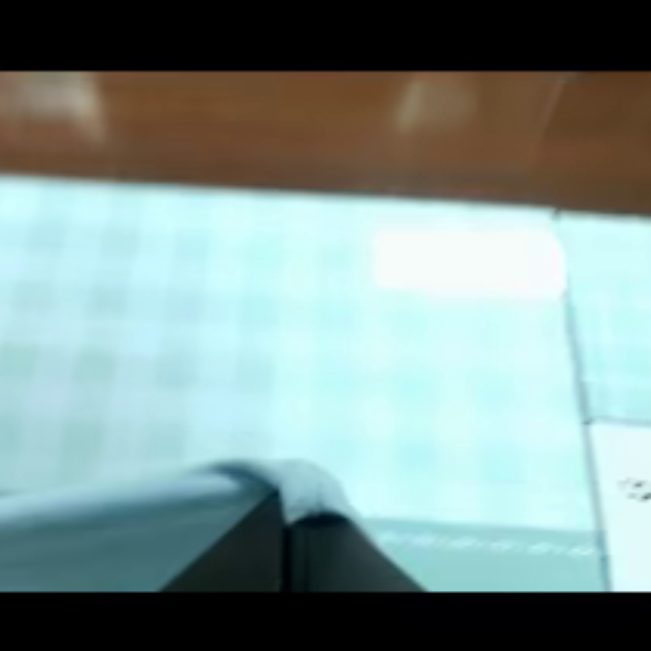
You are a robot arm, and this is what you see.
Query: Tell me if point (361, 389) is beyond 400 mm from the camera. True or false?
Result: True
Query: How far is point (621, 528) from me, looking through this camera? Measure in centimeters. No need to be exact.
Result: 67 cm.
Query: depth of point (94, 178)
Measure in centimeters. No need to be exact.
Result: Maybe 82 cm.
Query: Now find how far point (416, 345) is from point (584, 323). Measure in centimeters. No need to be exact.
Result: ~18 cm
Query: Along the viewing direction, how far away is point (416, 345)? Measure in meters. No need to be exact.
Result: 0.74 m or so.
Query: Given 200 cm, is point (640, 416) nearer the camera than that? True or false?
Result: True
